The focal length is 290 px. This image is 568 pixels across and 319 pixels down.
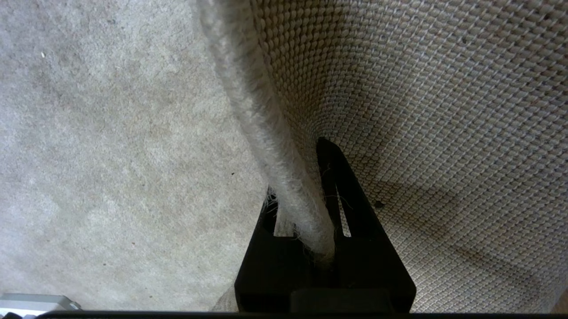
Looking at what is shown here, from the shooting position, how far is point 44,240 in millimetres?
385

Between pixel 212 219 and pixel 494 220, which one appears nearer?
pixel 494 220

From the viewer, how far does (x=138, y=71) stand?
21.0 centimetres

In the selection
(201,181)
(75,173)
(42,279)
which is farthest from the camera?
(42,279)

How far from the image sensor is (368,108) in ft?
0.449

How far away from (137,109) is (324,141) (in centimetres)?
16.5

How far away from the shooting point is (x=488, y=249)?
0.479 feet

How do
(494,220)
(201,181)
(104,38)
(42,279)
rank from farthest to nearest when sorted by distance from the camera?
(42,279) > (201,181) > (104,38) > (494,220)

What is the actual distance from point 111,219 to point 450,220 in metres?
0.337

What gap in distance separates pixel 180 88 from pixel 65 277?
407mm

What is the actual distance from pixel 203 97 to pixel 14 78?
0.587 feet

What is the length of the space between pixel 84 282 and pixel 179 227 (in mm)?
248

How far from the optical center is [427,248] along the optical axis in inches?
6.34

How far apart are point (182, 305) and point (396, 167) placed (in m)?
0.364

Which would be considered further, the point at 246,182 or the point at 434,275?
the point at 246,182

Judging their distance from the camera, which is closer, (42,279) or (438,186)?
(438,186)

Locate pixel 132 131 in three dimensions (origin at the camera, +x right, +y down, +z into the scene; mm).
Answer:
(-132, -26, 245)

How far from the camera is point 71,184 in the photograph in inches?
12.14

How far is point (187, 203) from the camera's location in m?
0.277

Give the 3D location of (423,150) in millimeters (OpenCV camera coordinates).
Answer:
(64, -6, 133)

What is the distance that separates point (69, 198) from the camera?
323mm

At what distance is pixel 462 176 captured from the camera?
13.6 cm

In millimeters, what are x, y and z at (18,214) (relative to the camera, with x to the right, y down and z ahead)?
(-347, 68, 365)
